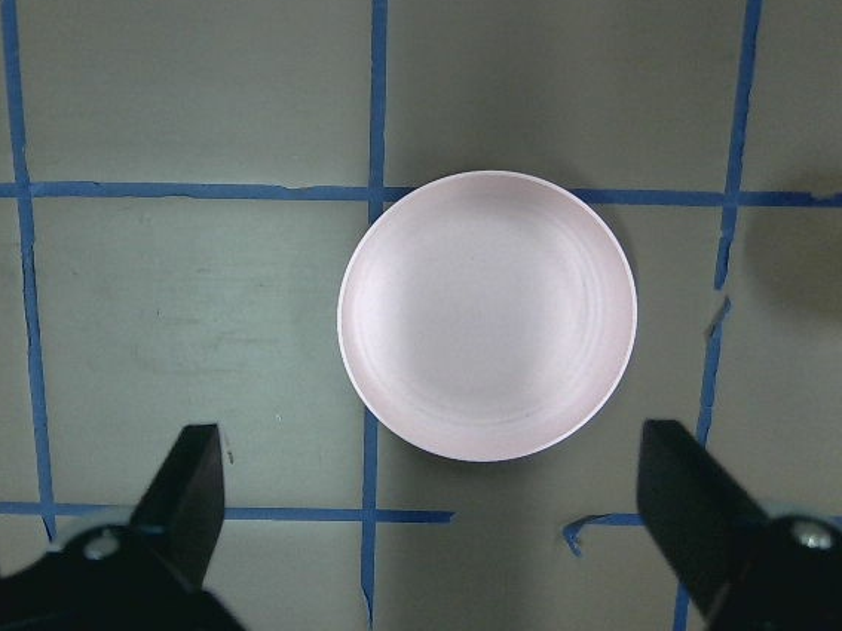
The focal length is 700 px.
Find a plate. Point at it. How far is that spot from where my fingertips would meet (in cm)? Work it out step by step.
Where the fingertips would meet: pixel (428, 440), depth ≈ 15.9 cm
Plate: pixel (487, 305), depth ≈ 48.1 cm
Ahead = object depth - fingertip depth = 48.1 - 15.9 = 32.2 cm
Right of the fingertips ≈ 6.4 cm
Down from the fingertips ≈ -1.6 cm
Total distance = sqrt(ahead^2 + right^2 + down^2) = sqrt(32.2^2 + 6.4^2 + (-1.6)^2) = 32.9 cm
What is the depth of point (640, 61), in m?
0.452
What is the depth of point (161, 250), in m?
0.479
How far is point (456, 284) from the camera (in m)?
0.478
